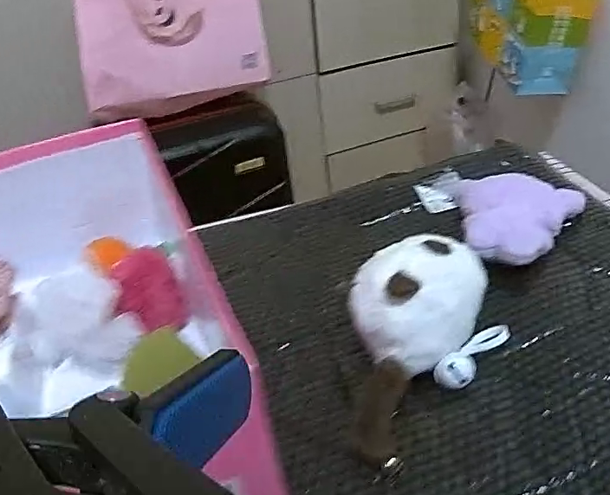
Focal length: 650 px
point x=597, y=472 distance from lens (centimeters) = 28.9
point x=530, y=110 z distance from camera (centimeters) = 120.4
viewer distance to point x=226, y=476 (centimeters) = 24.5
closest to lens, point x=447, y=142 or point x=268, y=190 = point x=268, y=190
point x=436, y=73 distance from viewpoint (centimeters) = 140.0
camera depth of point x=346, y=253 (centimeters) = 48.6
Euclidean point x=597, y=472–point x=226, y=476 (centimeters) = 18.3
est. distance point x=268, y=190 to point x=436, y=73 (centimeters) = 54.9
